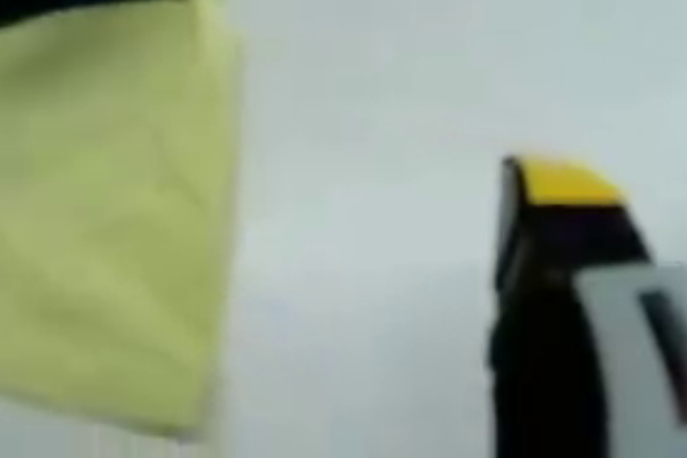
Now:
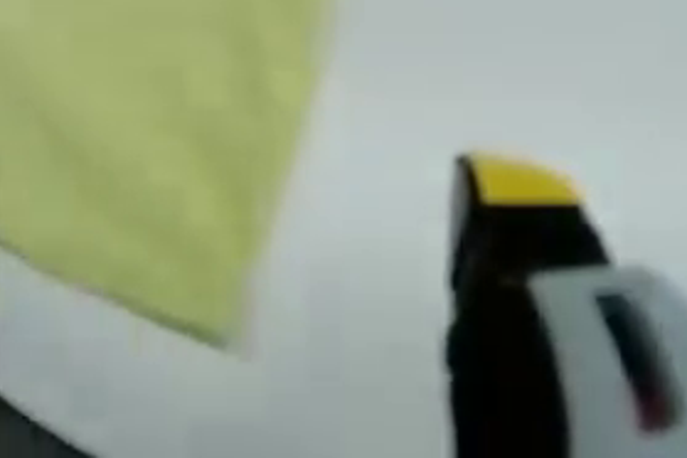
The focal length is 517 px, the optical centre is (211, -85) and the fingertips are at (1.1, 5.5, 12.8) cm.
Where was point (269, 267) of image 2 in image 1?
[224, 352]
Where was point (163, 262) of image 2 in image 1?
[121, 368]
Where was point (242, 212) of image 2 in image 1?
[189, 305]
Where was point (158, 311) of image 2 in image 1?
[126, 417]
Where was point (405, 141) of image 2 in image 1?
[347, 192]
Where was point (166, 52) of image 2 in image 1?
[91, 175]
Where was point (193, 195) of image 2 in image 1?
[140, 300]
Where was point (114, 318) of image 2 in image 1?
[84, 433]
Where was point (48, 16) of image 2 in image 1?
out of view
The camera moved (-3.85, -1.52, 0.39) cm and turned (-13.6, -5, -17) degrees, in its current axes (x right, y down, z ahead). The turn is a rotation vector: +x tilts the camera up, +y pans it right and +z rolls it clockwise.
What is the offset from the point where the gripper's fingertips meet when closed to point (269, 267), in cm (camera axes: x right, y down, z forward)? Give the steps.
Same point in image 1: (224, 352)
Lens distortion: too large to triangulate
Depth ≈ 14.3 cm
Right of the camera ≈ 2.0 cm
Down from the camera ≈ 11.8 cm
Offset = (right, down, depth) - fingertips = (2.0, 11.8, 14.3) - (1.1, 5.5, 12.8) = (0.9, 6.3, 1.5) cm
Between the fingers? no
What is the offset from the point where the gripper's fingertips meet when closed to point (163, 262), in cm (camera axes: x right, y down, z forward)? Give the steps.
Same point in image 1: (121, 368)
Lens distortion: too large to triangulate
Depth ≈ 15.0 cm
Right of the camera ≈ -1.6 cm
Down from the camera ≈ 12.1 cm
Offset = (right, down, depth) - fingertips = (-1.6, 12.1, 15.0) - (1.1, 5.5, 12.8) = (-2.7, 6.6, 2.2) cm
Between the fingers? no
